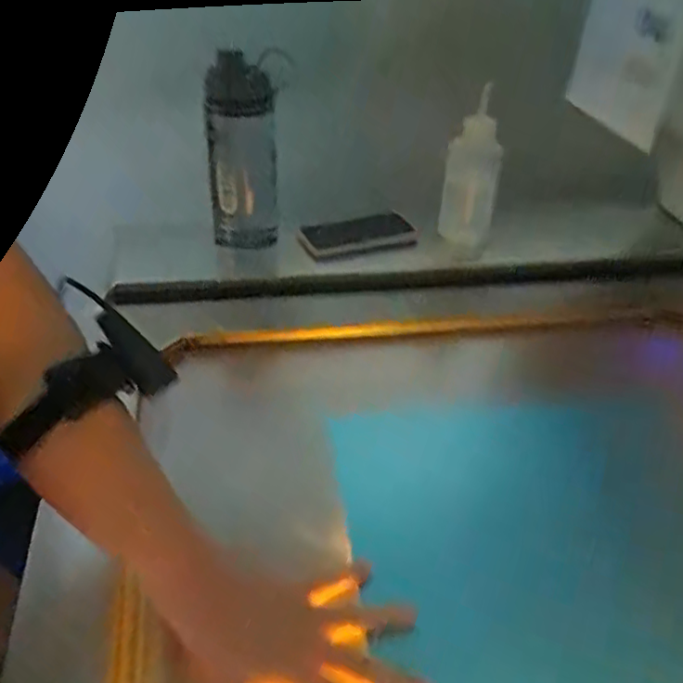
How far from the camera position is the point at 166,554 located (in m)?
0.449

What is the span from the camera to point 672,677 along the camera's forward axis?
2.178 feet

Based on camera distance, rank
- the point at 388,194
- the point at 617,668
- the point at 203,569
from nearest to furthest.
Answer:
the point at 203,569
the point at 617,668
the point at 388,194

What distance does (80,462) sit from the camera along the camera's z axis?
17.71 inches

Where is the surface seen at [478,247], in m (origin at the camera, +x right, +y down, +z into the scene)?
(0.184, -0.127, 0.852)

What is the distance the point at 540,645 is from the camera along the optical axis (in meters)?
0.732

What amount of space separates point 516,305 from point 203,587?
19.41 inches

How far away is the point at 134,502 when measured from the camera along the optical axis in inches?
17.81

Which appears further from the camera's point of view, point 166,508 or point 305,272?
point 305,272

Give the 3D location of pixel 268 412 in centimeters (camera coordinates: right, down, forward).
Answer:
(-8.8, 8.6, 76.8)

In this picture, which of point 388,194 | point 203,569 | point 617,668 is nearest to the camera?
point 203,569

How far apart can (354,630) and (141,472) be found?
0.195 m

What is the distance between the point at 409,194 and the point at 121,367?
50.0cm

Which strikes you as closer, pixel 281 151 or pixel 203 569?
pixel 203 569

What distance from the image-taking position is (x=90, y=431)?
1.487 feet

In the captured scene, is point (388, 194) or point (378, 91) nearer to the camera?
point (378, 91)

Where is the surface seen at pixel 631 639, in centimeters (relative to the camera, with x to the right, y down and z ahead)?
(31.7, 32.6, 69.2)

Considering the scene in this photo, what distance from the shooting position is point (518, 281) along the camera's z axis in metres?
0.778

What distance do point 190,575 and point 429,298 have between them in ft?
1.417

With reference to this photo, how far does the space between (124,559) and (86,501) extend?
0.160 ft

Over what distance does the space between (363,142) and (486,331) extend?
0.284 metres

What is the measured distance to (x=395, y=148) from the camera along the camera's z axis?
794mm

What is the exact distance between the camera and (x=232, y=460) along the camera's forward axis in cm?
76.3
